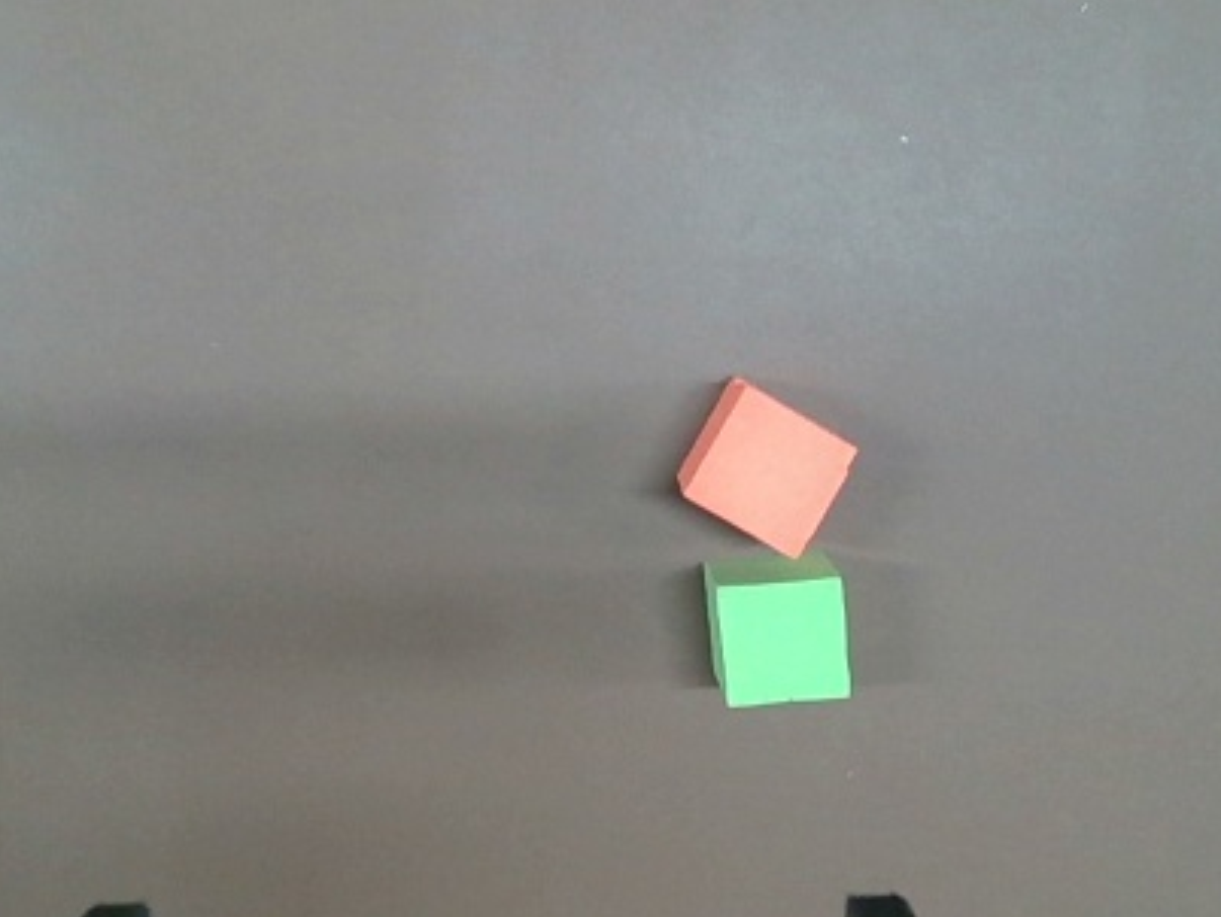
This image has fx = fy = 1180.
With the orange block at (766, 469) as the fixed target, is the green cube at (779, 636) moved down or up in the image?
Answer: up
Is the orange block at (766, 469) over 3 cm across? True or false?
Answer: true
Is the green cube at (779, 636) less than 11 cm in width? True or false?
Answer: true
